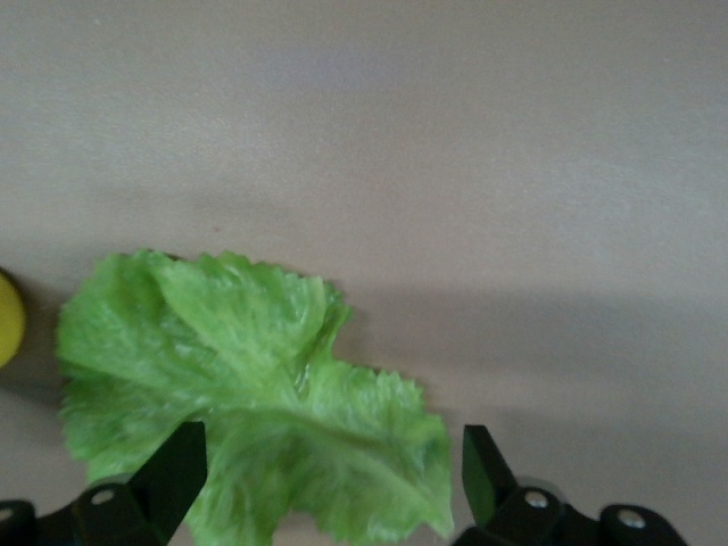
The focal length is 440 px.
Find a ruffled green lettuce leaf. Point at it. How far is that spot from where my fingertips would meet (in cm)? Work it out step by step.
Where the fingertips would meet: at (337, 435), depth ≈ 16.4 cm
Ruffled green lettuce leaf: at (250, 391), depth ≈ 16.4 cm
Ahead = object depth - fingertip depth = 16.4 - 16.4 = 0.0 cm
Right of the fingertips ≈ -3.2 cm
Down from the fingertips ≈ -1.6 cm
Straight-line distance = √(ahead² + right² + down²) = √(0.0² + (-3.2)² + (-1.6)²) = 3.6 cm
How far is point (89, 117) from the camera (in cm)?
16.5
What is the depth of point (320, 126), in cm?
16.6
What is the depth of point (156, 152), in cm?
16.7
